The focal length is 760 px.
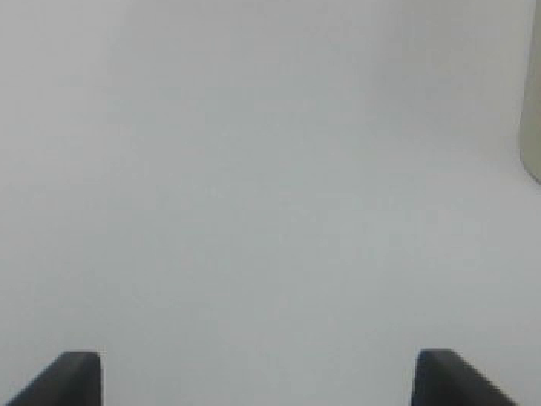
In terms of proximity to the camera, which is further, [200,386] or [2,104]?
[2,104]

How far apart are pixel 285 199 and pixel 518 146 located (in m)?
0.14

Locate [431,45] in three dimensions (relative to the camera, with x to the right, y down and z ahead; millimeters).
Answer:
(99, -97, 476)

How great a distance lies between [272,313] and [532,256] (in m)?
0.14

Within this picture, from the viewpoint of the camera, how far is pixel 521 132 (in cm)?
43.0

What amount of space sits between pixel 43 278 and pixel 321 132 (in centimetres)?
17.0

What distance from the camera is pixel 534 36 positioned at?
47.1 cm

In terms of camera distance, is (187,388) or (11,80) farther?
(11,80)

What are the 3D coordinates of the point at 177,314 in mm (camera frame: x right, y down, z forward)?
(-45, 54, 366)

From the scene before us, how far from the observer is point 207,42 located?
0.47 metres

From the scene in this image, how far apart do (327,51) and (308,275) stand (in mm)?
157

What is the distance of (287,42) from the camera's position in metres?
0.47

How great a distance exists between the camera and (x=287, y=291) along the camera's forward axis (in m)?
0.38

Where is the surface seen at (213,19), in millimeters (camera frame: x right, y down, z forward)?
(-36, -116, 483)

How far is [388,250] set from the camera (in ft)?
1.28

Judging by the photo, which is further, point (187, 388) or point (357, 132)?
point (357, 132)

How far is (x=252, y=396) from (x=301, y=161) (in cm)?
13.6

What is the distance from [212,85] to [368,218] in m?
0.13

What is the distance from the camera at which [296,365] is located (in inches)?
13.95

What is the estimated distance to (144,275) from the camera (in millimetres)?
377

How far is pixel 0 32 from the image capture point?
18.43 inches
